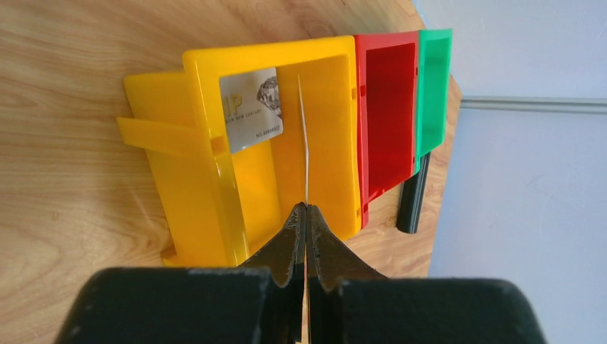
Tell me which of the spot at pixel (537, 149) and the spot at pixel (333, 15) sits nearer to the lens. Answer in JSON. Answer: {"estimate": "spot at pixel (333, 15)"}
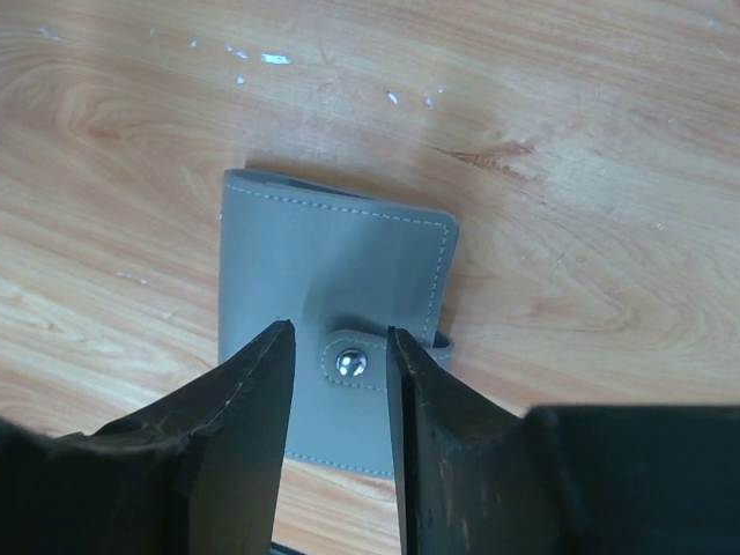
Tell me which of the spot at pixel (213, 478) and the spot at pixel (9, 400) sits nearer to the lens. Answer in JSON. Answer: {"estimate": "spot at pixel (213, 478)"}
